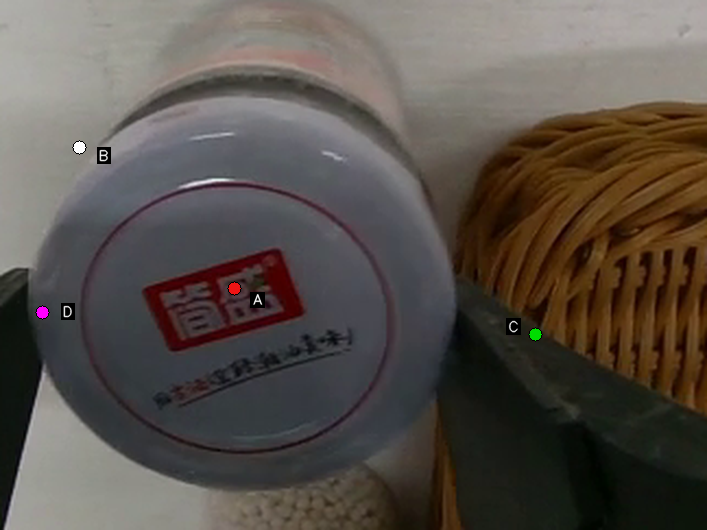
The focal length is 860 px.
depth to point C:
11cm
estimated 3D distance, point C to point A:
4cm
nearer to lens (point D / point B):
point D
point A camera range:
12cm
